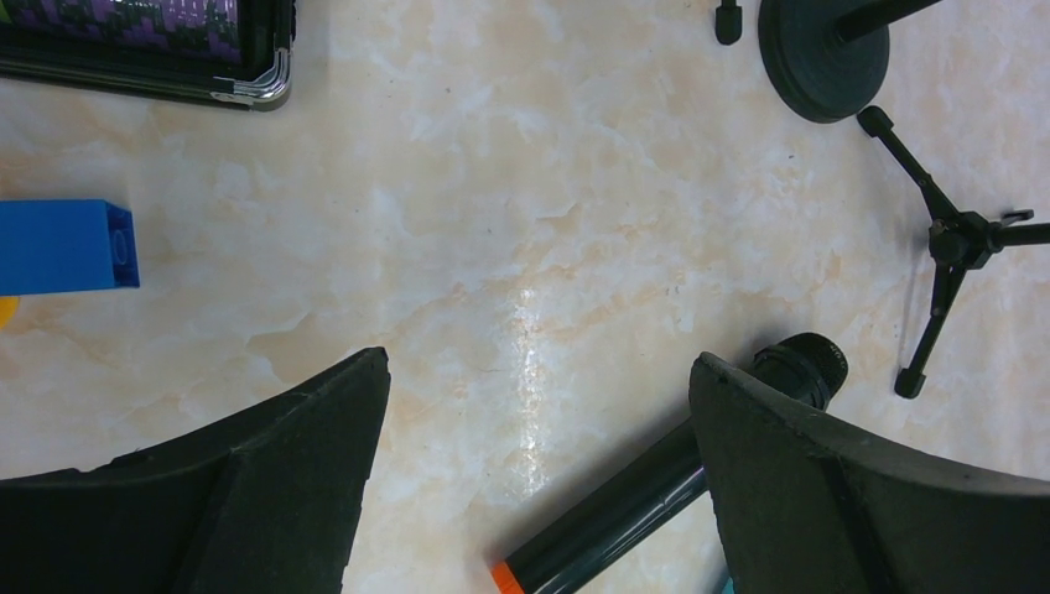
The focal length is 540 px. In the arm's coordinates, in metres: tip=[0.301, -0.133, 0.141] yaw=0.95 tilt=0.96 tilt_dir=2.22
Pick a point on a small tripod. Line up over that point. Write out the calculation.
Small tripod: pixel (967, 238)
Spot straight below the gripper: (432, 343)
Gap right in the picture ≈ 0.375 m
Gap up in the picture ≈ 0.071 m
Picture right, in the arm's axes = (cos(yaw), sin(yaw)) = (cos(0.95), sin(0.95)) = (0.582, 0.813)
Picture up, in the arm's axes = (-sin(yaw), cos(yaw)) = (-0.813, 0.582)
Move = gap right × picture right + gap up × picture up = 0.375 × (0.582, 0.813) + 0.071 × (-0.813, 0.582) = (0.161, 0.346) m
Target = tip + move = (0.301, -0.133) + (0.161, 0.346) = (0.462, 0.213) m
Length of the move = √(0.161² + 0.346²) = 0.382 m
Lined up to begin with (within 0.02 m)? 0.382 ≥ 0.02, so no
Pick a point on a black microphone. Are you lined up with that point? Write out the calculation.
Black microphone: pixel (800, 365)
Spot straight below the gripper: (432, 343)
Gap right in the picture ≈ 0.207 m
Gap up in the picture ≈ -0.014 m
Picture right, in the arm's axes = (cos(yaw), sin(yaw)) = (cos(0.95), sin(0.95)) = (0.582, 0.813)
Picture up, in the arm's axes = (-sin(yaw), cos(yaw)) = (-0.813, 0.582)
Move = gap right × picture right + gap up × picture up = 0.207 × (0.582, 0.813) + (-0.014) × (-0.813, 0.582) = (0.132, 0.160) m
Target = tip + move = (0.301, -0.133) + (0.132, 0.160) = (0.433, 0.027) m
Length of the move = √(0.132² + 0.160²) = 0.207 m
Lined up (within 0.02 m)? 0.207 ≥ 0.02, so no
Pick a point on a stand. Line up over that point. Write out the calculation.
Stand: pixel (821, 36)
Spot straight below the gripper: (432, 343)
Gap right in the picture ≈ 0.246 m
Gap up in the picture ≈ 0.197 m
Picture right, in the arm's axes = (cos(yaw), sin(yaw)) = (cos(0.95), sin(0.95)) = (0.582, 0.813)
Picture up, in the arm's axes = (-sin(yaw), cos(yaw)) = (-0.813, 0.582)
Move = gap right × picture right + gap up × picture up = 0.246 × (0.582, 0.813) + 0.197 × (-0.813, 0.582) = (-0.017, 0.315) m
Target = tip + move = (0.301, -0.133) + (-0.017, 0.315) = (0.284, 0.182) m
Length of the move = √((-0.017)² + 0.315²) = 0.315 m
Lined up to begin with (within 0.02 m)? 0.315 ≥ 0.02, so no
